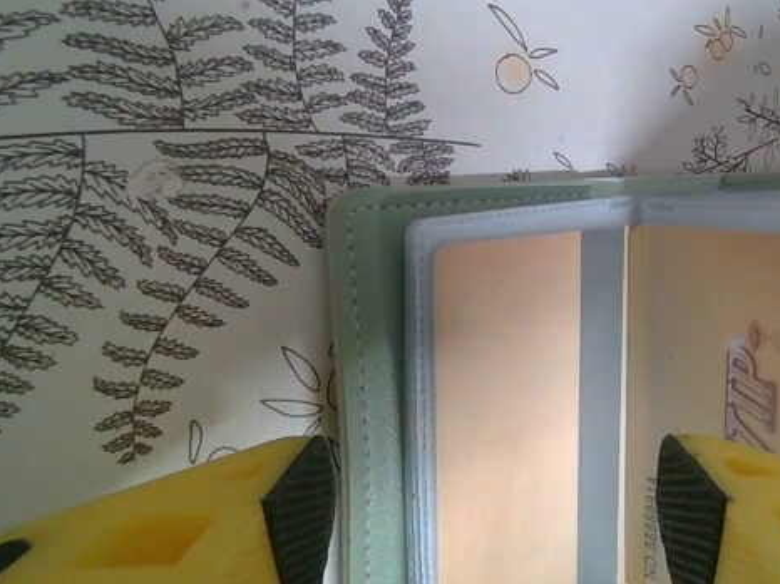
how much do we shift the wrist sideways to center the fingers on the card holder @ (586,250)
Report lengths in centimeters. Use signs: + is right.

+1.9

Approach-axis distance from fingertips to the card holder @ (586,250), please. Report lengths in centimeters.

5.0

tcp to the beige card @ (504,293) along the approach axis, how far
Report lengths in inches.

1.5

